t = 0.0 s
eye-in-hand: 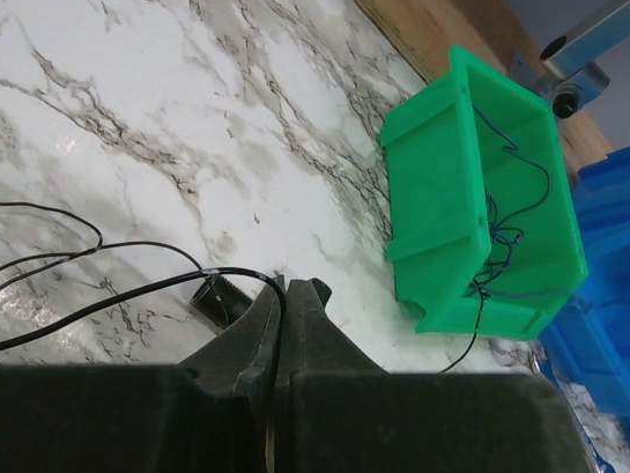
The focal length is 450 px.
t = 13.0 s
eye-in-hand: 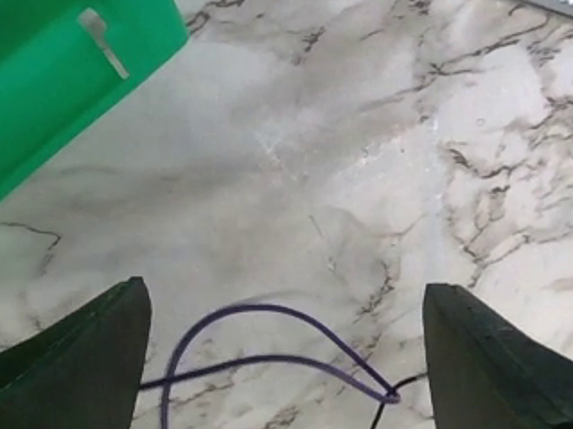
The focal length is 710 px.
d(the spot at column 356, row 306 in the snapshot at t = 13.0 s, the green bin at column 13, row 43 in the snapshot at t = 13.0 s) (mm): 133
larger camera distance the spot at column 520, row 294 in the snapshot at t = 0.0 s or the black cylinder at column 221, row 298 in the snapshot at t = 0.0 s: spot at column 520, row 294 in the snapshot at t = 0.0 s
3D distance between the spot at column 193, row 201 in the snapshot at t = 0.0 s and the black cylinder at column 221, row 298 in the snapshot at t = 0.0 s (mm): 58
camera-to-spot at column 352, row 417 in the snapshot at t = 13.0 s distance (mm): 236
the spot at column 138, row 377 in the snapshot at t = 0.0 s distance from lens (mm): 33
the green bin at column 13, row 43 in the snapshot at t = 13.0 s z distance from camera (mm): 124
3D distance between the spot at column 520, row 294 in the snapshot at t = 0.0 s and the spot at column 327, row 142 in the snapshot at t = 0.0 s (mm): 183
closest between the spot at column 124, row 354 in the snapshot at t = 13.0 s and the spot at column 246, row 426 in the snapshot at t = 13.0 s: spot at column 124, row 354 in the snapshot at t = 13.0 s
